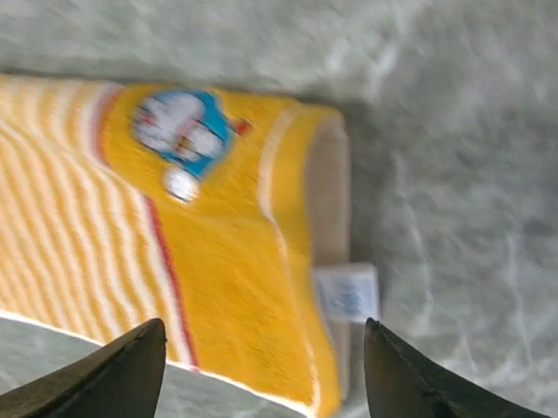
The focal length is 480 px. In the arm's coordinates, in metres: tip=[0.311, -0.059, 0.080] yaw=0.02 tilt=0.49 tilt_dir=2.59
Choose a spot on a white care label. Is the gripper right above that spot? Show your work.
White care label: at (346, 287)
Where the gripper would land: (313, 259)
Error right in the image ≈ 0.011 m
Error up in the image ≈ -0.021 m
Image right, in the arm's axes = (cos(yaw), sin(yaw)) = (cos(0.02), sin(0.02)) = (1.000, 0.020)
Image up, in the arm's axes = (-sin(yaw), cos(yaw)) = (-0.020, 1.000)
Move = error right × image right + error up × image up = 0.011 × (1.000, 0.020) + (-0.021) × (-0.020, 1.000) = (0.011, -0.021) m
Goal = tip + move = (0.311, -0.059) + (0.011, -0.021) = (0.322, -0.080) m
Length of the move = √(0.011² + (-0.021)²) = 0.024 m
Lined up (within 0.02 m)? 0.024 ≥ 0.02, so no
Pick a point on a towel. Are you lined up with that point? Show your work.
Towel: at (84, 209)
Where the gripper would land: (313, 259)
Error right in the image ≈ -0.129 m
Error up in the image ≈ -0.012 m, after correcting for the viewing angle (in raw pixels, the point is above the landing spot)
Image right, in the arm's axes = (cos(yaw), sin(yaw)) = (cos(0.02), sin(0.02)) = (1.000, 0.020)
Image up, in the arm's axes = (-sin(yaw), cos(yaw)) = (-0.020, 1.000)
Move = error right × image right + error up × image up = -0.129 × (1.000, 0.020) + (-0.012) × (-0.020, 1.000) = (-0.129, -0.015) m
Goal = tip + move = (0.311, -0.059) + (-0.129, -0.015) = (0.182, -0.074) m
Length of the move = √((-0.129)² + (-0.015)²) = 0.130 m
Lined up (within 0.02 m)? 0.130 ≥ 0.02, so no
